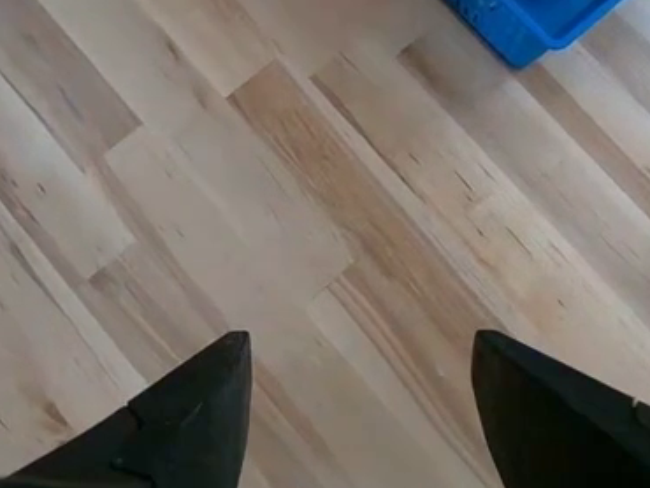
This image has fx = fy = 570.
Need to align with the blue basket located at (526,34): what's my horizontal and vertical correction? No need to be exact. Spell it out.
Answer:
Right nine centimetres and up six centimetres
